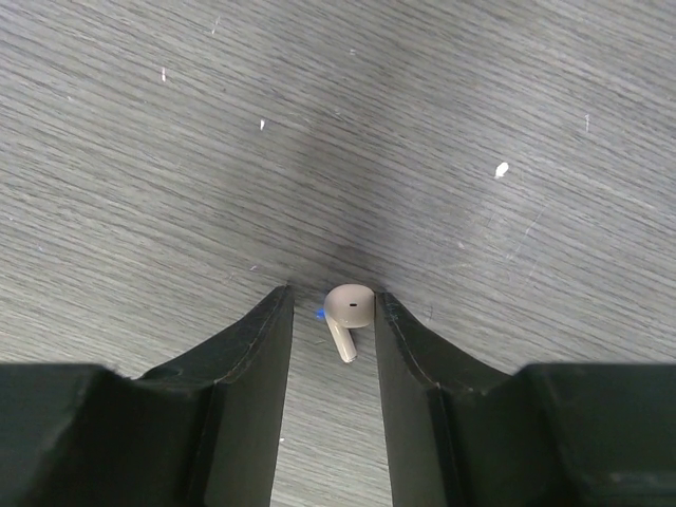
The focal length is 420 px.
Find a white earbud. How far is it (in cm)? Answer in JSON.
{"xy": [349, 303], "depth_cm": 14.2}
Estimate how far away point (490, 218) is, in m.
0.141
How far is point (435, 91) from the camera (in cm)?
13.0
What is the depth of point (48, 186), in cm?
14.2
